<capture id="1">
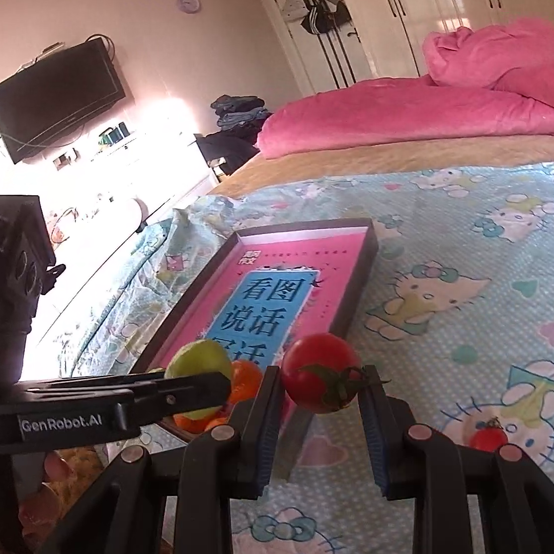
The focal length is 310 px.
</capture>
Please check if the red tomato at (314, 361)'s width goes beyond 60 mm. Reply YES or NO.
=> NO
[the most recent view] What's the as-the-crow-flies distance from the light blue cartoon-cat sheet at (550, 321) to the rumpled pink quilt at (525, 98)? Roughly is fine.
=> 631 mm
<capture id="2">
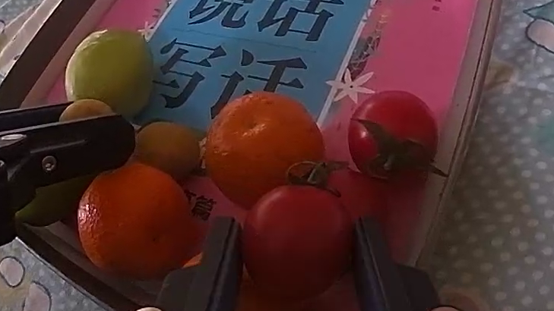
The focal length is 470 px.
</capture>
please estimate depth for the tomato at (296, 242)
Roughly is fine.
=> 107 mm
